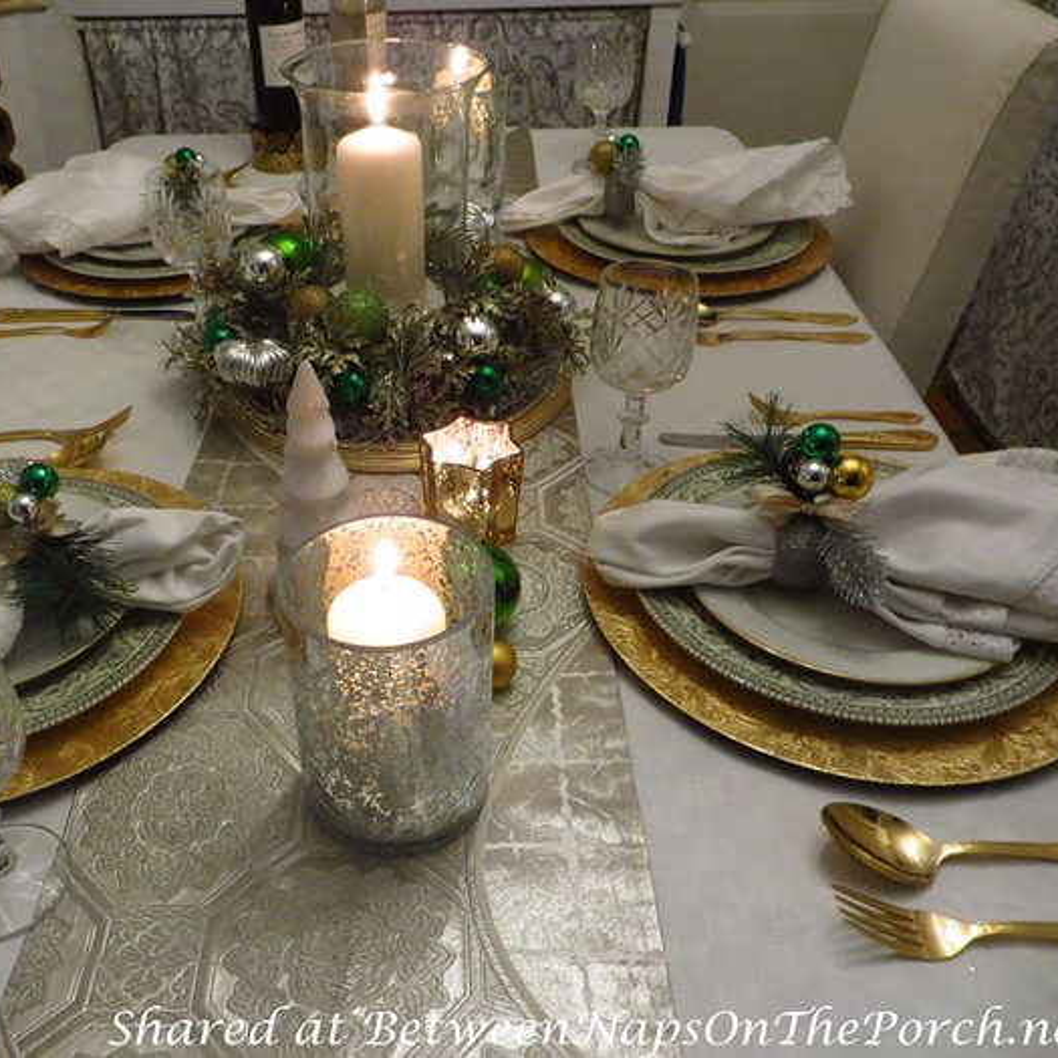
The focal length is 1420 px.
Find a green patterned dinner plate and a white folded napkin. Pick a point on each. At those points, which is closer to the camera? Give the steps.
Green patterned dinner plate: pixel (829, 688), depth ≈ 84.2 cm
White folded napkin: pixel (708, 192), depth ≈ 137.8 cm
Compare the depths: 84.2 < 137.8
Answer: green patterned dinner plate
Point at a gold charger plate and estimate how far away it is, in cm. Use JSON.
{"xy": [43, 748], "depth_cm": 84.8}
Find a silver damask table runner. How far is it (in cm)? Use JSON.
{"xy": [343, 919], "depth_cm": 76.0}
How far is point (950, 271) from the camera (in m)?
1.40
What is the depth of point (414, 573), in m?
0.81
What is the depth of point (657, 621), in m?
0.90
